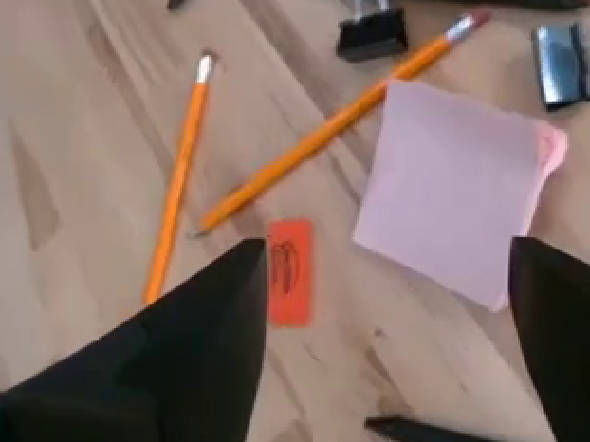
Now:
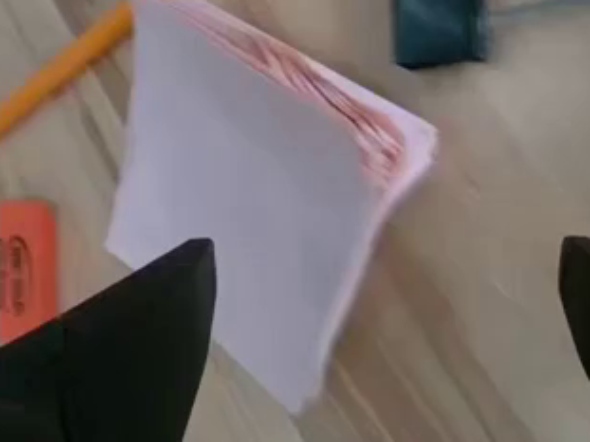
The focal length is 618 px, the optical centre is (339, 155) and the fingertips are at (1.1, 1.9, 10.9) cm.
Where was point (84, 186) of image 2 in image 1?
[330, 209]
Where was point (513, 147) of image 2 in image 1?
out of view
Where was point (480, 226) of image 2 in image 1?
out of view
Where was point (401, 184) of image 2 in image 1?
[552, 163]
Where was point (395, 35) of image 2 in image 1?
[541, 90]
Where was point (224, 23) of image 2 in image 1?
[435, 95]
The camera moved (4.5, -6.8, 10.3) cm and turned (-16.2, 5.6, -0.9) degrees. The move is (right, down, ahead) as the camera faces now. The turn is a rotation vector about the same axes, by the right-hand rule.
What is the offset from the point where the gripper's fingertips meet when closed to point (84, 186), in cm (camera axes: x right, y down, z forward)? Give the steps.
In image 1: (330, 209)
Lens distortion: small
Without the rotation = (330, 209) rotated by (16.2, -5.6, 0.9) degrees = (269, 32)
Disparity in x = 269 - 84 = 185 px
Pixels from centre = 269 - 339 = -70 px
Depth = (focal length × move right - pixels from centre × move ahead) / disparity = (618 × 4.5 - (-70) × 10.3) / 185 = (2781 - (-721)) / 185 = 3502 / 185 = 18.9 cm
Right of the camera = (x - centre x) × depth / focal length = (84 - 339) × 18.9 / 618 = -7.8 cm
Down from the camera = (y - centre y) × depth / focal length = (186 - 155) × 18.9 / 618 = 0.9 cm
From the fingertips = (right, down, depth) - fingertips = (-7.8, 0.9, 18.9) - (1.1, 1.9, 10.9) = (-8.9, -1.0, 8.0) cm
Between the fingers? no
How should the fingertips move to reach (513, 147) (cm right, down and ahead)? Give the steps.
In image 1: out of view, so can't triangulate
Depth by eye ≈ 13.3 cm
Right of the camera = (x - centre x) × depth / focal length = (513 - 339) × 13.3 / 618 = 3.7 cm
Down from the camera = (y - centre y) × depth / focal length = (147 - 155) × 13.3 / 618 = -0.2 cm
From the fingertips = (right, down, depth) - fingertips = (3.7, -0.2, 13.3) - (1.1, 1.9, 10.9) = (2.6, -2.1, 2.4) cm
Between the fingers? no
